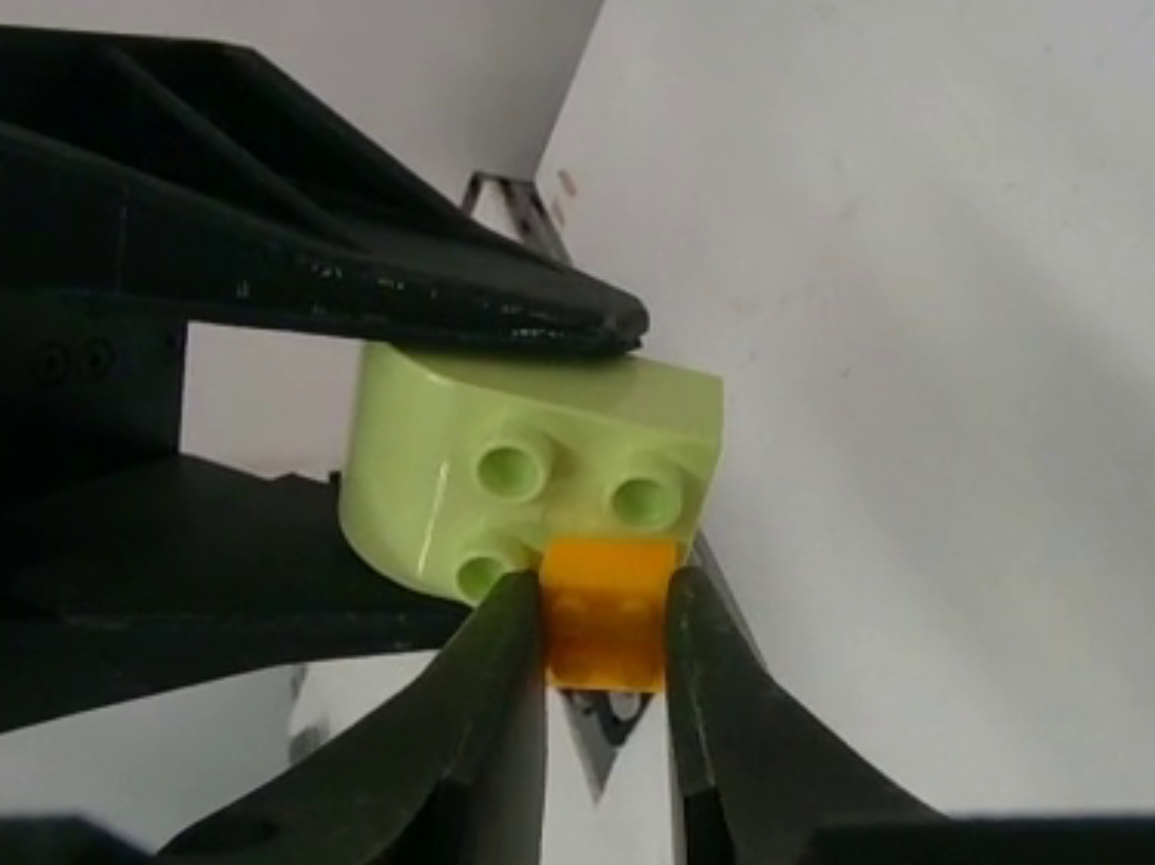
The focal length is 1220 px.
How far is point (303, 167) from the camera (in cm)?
17.4
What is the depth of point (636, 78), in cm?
65.0
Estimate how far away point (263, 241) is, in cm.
13.6
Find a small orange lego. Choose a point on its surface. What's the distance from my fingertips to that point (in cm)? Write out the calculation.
Where the fingertips would meet: pixel (613, 594), depth ~ 14.9 cm
Small orange lego: pixel (605, 589), depth ~ 14.6 cm
Ahead = object depth - fingertip depth = 14.6 - 14.9 = -0.3 cm
Right of the fingertips ~ -0.1 cm
Down from the fingertips ~ -0.1 cm
Total distance = sqrt(ahead**2 + right**2 + down**2) = sqrt((-0.3)**2 + (-0.1)**2 + (-0.1)**2) = 0.3 cm
